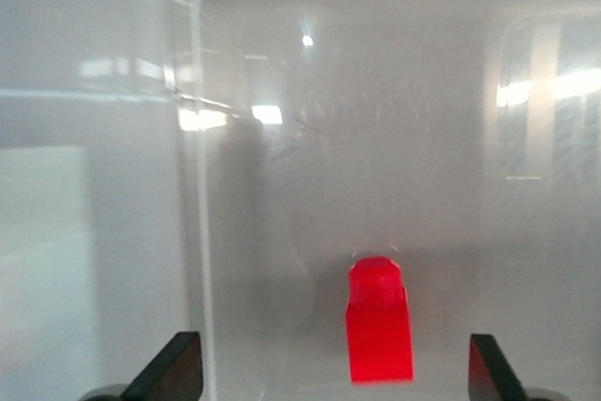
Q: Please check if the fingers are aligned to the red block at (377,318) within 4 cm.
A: Yes.
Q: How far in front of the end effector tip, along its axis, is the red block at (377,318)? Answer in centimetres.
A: ~5.2 cm.
